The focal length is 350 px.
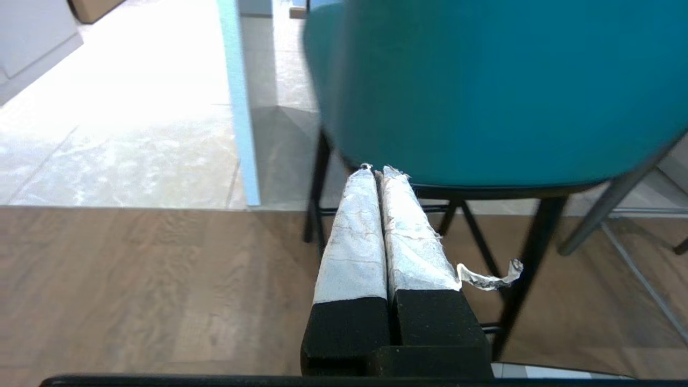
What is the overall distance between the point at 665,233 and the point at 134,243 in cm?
159.4

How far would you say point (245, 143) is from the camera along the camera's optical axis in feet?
2.838

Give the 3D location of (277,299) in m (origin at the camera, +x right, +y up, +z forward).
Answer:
(-0.166, -0.243, 0.839)

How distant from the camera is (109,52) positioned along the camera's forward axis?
165.9cm

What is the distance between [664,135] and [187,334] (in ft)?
2.825

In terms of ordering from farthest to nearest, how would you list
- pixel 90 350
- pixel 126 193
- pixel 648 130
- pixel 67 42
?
pixel 67 42 > pixel 126 193 > pixel 90 350 > pixel 648 130

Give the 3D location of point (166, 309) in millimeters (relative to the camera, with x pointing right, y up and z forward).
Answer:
(-413, -254, 792)

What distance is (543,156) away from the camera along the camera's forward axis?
1.083 feet

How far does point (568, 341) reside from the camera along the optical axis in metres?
0.832

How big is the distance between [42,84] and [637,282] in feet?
7.224

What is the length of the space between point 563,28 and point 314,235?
0.820 meters

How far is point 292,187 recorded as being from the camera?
1.114 m

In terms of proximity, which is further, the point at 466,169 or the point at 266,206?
the point at 266,206

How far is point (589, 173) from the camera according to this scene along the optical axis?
370 mm

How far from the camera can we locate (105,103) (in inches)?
53.05

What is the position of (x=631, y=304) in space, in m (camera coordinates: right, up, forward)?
(0.754, -0.282, 0.919)

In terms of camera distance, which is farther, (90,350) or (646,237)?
(646,237)

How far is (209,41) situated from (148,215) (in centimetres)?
126.3

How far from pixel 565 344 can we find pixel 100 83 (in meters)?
1.878

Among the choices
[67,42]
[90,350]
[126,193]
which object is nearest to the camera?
[90,350]

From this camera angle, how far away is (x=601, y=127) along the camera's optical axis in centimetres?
30.9

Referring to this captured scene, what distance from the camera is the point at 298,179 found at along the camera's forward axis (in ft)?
3.746

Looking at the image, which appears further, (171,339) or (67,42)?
(67,42)
